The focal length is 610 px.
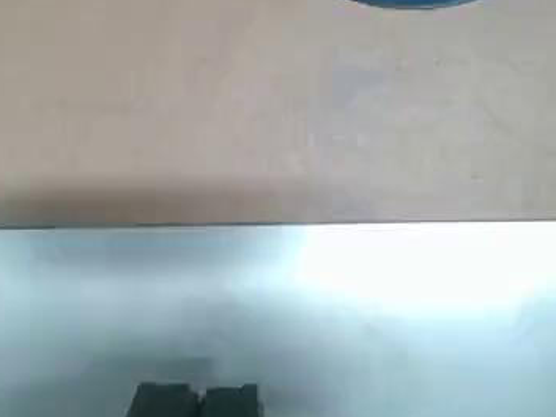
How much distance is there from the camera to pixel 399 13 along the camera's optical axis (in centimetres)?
22.1

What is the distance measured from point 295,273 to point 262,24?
89mm

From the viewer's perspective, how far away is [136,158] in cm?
21.8

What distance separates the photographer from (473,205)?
0.225 m

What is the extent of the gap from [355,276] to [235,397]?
9.2 cm

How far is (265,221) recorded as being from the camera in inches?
8.70

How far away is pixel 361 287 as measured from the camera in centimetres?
21.8

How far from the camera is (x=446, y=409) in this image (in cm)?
22.1

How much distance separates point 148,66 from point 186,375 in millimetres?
112

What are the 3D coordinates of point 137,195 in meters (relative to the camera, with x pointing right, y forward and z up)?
(-0.051, 0.218, 0.004)

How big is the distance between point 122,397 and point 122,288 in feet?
0.130

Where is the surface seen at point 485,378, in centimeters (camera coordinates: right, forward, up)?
(7.4, 22.1, -6.1)

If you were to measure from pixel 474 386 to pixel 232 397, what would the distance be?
11.9cm

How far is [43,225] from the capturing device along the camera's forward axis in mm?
217

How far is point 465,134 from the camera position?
0.734ft

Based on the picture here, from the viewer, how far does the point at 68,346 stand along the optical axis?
0.700 ft

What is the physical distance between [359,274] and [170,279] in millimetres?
67

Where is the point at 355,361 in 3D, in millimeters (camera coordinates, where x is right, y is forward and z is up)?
(27, 219, -55)
